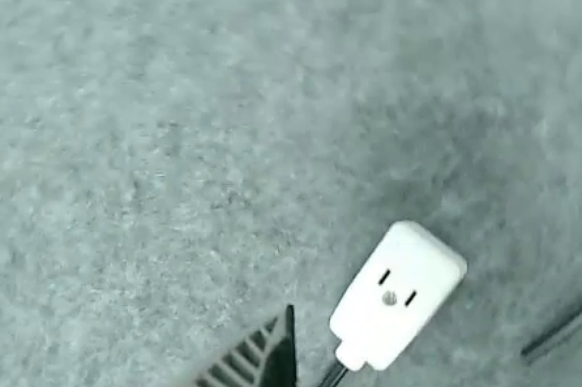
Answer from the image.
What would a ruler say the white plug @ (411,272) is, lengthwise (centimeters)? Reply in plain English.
It's 6.0 cm long.
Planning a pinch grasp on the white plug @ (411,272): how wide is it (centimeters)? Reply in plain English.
Somewhere near 3.0 cm.
